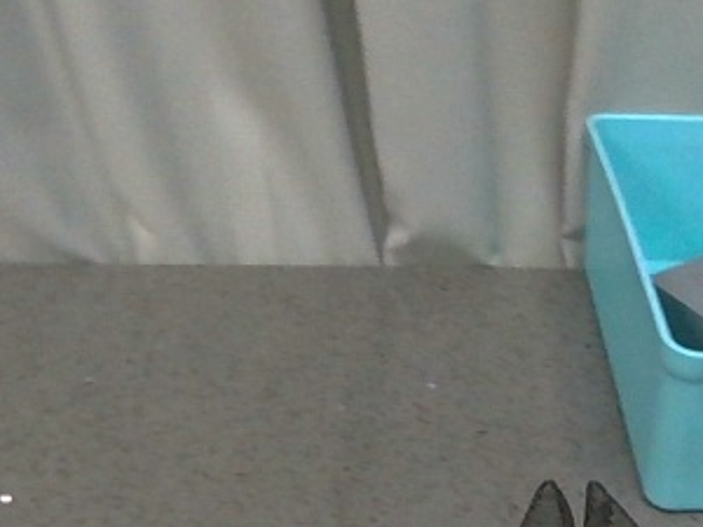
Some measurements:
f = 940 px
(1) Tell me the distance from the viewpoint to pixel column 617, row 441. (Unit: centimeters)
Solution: 46.6 cm
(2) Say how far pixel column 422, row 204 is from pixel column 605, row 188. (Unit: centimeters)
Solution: 12.0 cm
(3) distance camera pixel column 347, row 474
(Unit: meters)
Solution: 0.456 m
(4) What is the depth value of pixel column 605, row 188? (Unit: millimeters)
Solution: 498 mm
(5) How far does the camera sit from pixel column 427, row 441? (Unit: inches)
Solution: 18.6 in
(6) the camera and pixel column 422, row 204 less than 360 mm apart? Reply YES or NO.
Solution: NO
